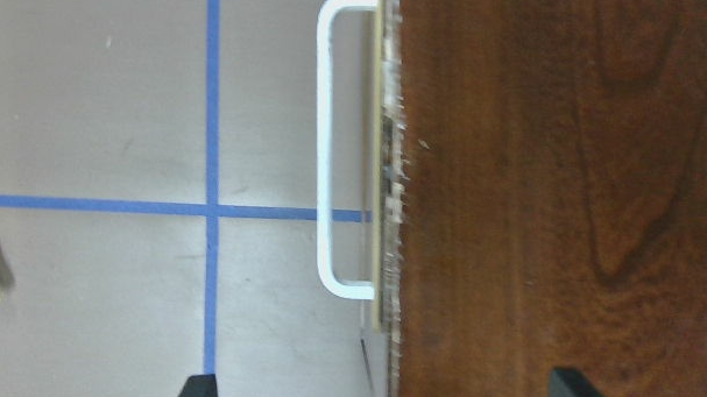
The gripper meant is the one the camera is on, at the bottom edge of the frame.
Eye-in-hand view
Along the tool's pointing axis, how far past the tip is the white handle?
Roughly 183mm ahead of the tips.
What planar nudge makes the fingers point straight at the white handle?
Move 7mm to the left and 151mm up to align with the white handle.
